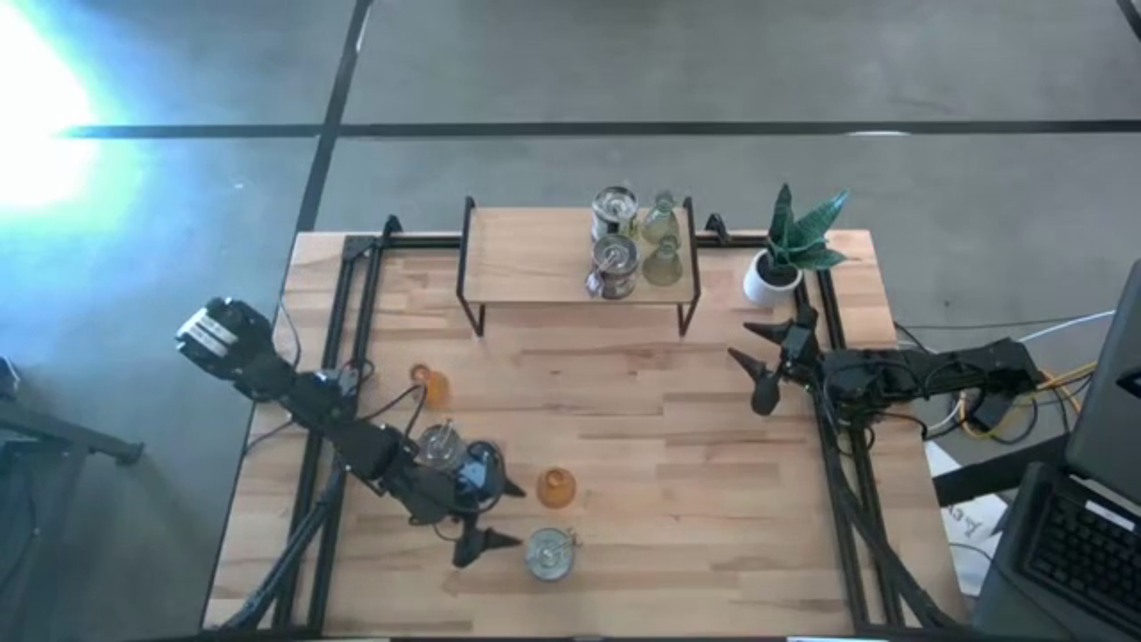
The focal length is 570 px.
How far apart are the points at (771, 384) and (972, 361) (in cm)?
29.7
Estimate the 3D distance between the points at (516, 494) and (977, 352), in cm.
73.4
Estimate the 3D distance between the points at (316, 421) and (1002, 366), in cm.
97.5
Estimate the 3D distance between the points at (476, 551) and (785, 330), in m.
0.574
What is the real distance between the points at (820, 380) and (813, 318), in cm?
10.8
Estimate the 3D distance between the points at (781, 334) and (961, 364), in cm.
25.6
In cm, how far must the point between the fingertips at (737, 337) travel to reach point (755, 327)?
3.4
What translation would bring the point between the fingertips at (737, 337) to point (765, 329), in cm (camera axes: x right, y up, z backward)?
4.2, 1.5, 1.8
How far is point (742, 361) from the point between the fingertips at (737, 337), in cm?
4.9
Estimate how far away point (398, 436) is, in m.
0.774
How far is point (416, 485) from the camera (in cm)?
70.8
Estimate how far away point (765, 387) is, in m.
0.868
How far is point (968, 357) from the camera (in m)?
0.848
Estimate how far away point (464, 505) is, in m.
0.785
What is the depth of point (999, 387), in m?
0.912
